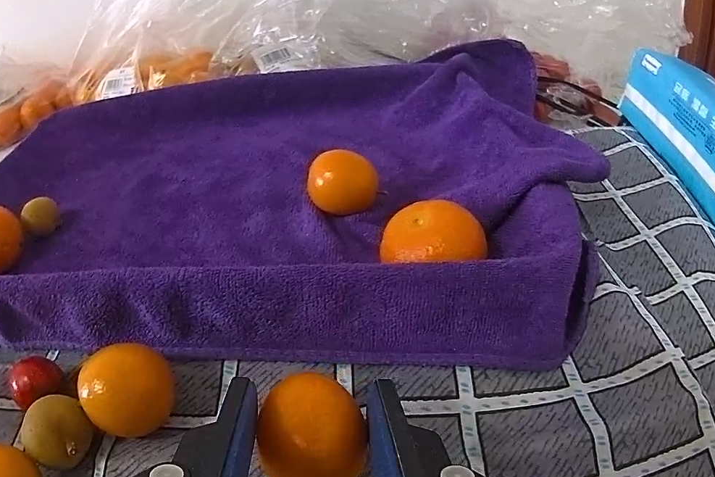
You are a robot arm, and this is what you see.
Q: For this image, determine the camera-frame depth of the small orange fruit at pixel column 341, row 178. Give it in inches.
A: roughly 7.9 inches
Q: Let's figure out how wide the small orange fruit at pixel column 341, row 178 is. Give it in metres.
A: roughly 0.033 metres
